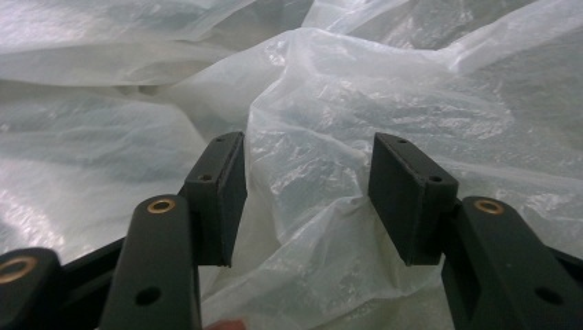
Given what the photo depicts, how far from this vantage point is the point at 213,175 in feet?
0.273

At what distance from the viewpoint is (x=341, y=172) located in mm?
126

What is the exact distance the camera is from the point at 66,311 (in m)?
0.063

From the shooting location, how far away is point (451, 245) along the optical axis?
7.7 cm

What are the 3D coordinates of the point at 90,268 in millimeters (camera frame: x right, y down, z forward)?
(-48, 25, 70)

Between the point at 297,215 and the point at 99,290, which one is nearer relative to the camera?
the point at 99,290

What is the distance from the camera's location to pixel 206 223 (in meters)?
0.082

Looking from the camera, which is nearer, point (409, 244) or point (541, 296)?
point (541, 296)

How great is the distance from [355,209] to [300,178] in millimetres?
27

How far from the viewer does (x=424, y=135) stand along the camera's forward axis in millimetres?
144

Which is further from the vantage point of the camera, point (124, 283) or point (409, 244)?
point (409, 244)

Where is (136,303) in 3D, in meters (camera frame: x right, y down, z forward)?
(-0.026, 0.023, 0.050)

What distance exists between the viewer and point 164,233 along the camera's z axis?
6.6 centimetres

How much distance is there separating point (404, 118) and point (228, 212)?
0.334ft

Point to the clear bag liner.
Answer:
(323, 179)

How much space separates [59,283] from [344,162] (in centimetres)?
10.0

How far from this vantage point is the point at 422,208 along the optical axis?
8.0 centimetres
